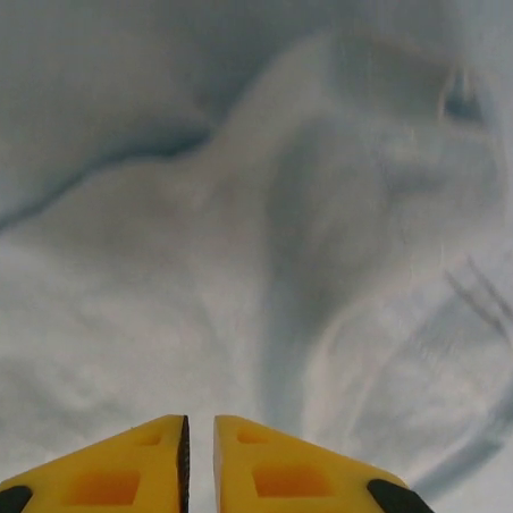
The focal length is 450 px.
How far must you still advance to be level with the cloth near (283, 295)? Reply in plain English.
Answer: The cloth near (283, 295): 4.6 cm.
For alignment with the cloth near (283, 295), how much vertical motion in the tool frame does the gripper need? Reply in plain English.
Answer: Target offset 0.9 cm up.
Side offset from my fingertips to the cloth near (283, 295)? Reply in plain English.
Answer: That's 2.5 cm to the right.
